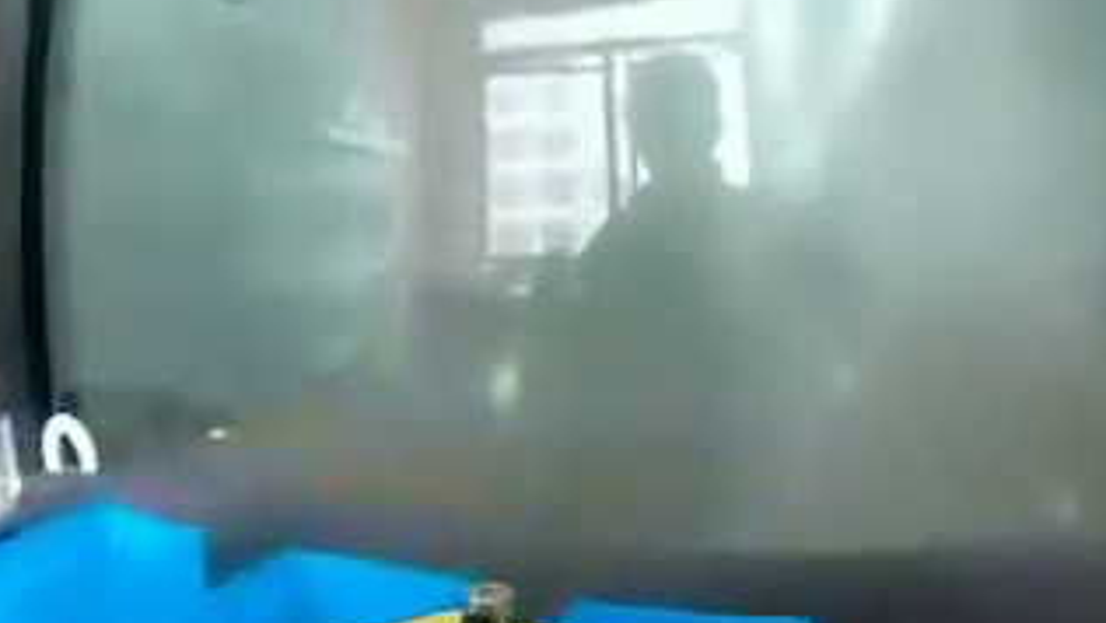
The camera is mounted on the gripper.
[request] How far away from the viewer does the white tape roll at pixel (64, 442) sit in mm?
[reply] 742
